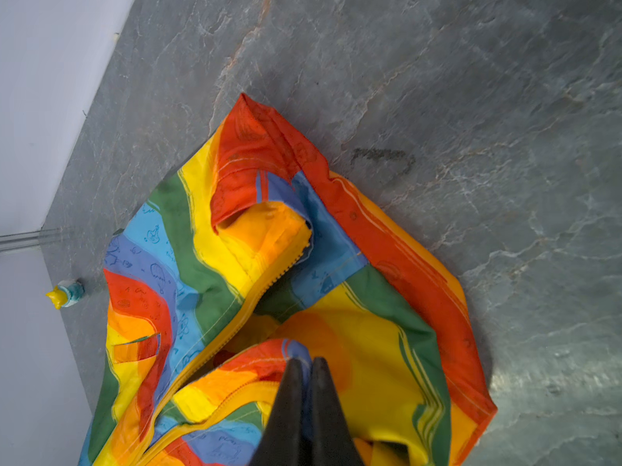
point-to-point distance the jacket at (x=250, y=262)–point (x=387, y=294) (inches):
3.4
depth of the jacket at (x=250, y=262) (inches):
6.7
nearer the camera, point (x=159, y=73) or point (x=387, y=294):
point (x=387, y=294)
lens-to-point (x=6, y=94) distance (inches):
13.6
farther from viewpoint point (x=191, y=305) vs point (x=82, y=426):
point (x=82, y=426)
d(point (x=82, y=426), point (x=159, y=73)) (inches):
31.6
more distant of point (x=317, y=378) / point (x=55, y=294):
point (x=55, y=294)
